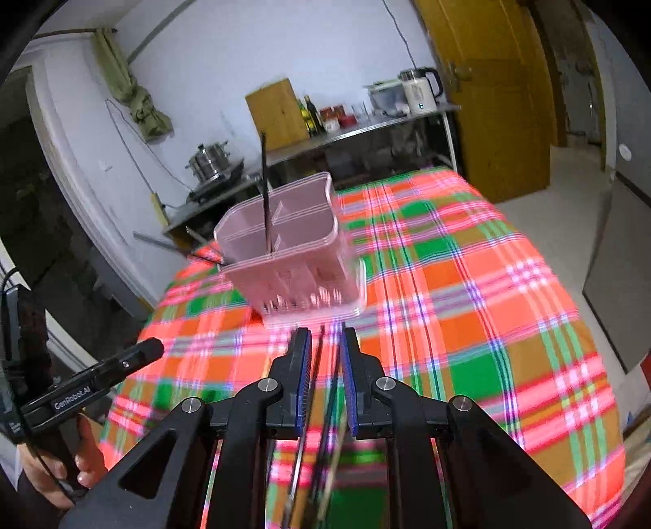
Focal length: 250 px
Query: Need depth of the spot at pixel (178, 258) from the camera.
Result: roughly 1405 millimeters
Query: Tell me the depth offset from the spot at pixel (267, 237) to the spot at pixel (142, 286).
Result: roughly 929 millimeters
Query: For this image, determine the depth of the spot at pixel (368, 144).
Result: roughly 1384 millimeters
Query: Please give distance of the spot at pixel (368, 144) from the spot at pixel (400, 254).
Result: roughly 1317 millimeters
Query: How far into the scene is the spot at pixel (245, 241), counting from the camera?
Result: roughly 289 millimeters
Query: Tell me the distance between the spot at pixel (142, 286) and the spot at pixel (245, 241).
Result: roughly 1295 millimeters
